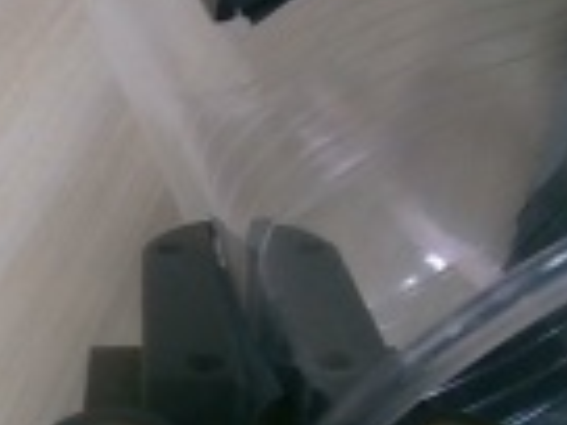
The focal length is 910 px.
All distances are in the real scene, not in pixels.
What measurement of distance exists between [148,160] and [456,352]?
0.408 ft

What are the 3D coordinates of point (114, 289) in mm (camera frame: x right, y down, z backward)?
(-34, 15, -179)

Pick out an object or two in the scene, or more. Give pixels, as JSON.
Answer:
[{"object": "clear cup", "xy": [514, 222]}]

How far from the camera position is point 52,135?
0.597 feet

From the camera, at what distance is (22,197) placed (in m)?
0.17

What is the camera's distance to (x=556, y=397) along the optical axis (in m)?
0.11

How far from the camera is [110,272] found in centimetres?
17.9

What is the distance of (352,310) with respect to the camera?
3.45 inches

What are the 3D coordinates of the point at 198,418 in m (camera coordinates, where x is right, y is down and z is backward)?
(-0.008, 0.018, -0.078)

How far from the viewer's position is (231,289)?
0.321ft

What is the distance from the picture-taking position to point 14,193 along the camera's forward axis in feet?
0.57

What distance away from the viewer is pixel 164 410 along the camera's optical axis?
78mm
